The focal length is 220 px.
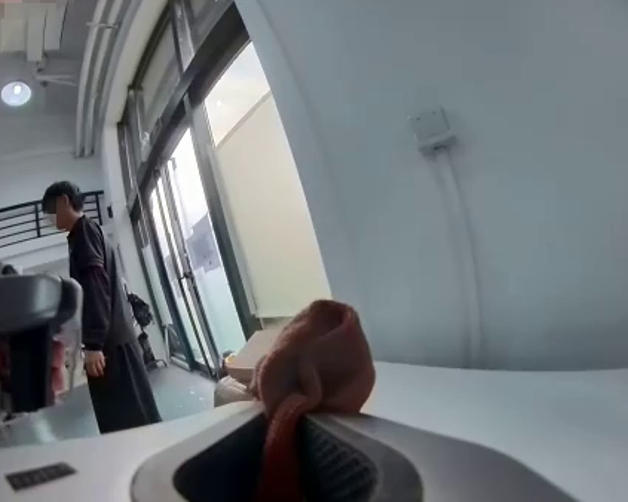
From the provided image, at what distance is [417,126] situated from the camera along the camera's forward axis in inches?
18.61

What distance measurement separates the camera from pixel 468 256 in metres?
0.450

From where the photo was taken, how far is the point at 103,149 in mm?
2977

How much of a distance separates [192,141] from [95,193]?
13.260 feet

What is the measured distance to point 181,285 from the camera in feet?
6.364

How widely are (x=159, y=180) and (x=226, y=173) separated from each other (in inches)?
48.12

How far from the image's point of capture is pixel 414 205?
0.506m

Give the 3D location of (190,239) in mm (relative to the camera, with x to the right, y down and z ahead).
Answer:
(-1069, -127, 1798)

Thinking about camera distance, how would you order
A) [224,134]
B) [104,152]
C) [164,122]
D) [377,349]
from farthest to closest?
[104,152] > [164,122] > [224,134] > [377,349]

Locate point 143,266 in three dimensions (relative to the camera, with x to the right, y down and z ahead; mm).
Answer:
(-2686, 160, 2945)

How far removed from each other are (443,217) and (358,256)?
221mm

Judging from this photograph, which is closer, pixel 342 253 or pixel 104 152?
pixel 342 253

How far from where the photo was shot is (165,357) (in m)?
2.791

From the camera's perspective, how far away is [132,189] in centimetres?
257.5

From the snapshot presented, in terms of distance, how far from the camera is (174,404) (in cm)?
165.2

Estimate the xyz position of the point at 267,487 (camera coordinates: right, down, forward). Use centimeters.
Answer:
(-1.8, 11.4, 7.1)

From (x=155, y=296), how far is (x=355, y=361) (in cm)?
380.9

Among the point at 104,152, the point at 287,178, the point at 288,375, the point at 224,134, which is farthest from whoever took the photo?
the point at 104,152

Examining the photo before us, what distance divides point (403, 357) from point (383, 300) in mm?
160

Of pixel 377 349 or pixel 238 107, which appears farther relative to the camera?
pixel 238 107

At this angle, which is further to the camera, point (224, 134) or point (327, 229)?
point (224, 134)

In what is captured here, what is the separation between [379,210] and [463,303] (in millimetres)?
289

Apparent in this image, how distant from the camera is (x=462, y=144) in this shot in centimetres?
43.0
